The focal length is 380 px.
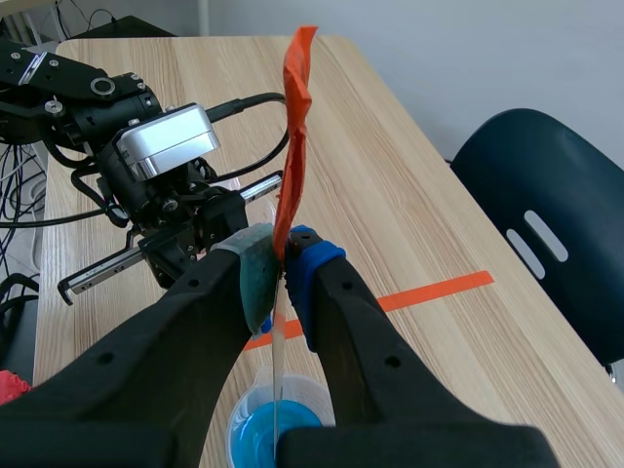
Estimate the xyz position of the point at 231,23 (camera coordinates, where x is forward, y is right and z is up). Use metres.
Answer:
(1.430, -0.328, 0.787)

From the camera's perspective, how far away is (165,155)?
0.23 m

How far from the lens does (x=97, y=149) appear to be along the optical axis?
254 mm

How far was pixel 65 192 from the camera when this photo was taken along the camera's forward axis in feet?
1.61

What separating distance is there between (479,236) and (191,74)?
22.34 inches

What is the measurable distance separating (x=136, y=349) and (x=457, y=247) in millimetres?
523

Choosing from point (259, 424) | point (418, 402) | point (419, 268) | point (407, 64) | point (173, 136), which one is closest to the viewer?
point (418, 402)

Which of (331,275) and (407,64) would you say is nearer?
(331,275)

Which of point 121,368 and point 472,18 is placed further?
point 472,18

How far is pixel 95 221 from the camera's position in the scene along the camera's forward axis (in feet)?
1.55

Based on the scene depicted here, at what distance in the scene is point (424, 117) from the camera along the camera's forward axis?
112.5 centimetres

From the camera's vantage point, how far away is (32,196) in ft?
3.90

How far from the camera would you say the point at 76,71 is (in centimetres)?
24.4

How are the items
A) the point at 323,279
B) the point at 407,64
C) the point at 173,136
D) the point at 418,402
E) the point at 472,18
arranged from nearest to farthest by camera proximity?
the point at 418,402
the point at 323,279
the point at 173,136
the point at 472,18
the point at 407,64

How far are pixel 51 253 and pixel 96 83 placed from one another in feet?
0.93

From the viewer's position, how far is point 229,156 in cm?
57.8

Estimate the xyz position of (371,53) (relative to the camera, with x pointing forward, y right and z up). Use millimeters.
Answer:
(1108, 157, 522)

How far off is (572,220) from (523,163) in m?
0.13

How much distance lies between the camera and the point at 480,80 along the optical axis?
977 millimetres

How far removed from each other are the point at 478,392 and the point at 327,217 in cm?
28.1

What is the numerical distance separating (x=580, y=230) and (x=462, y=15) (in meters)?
0.61

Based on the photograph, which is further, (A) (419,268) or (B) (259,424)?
(A) (419,268)

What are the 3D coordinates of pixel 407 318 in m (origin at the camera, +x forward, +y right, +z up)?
(0.457, 0.106, -0.104)
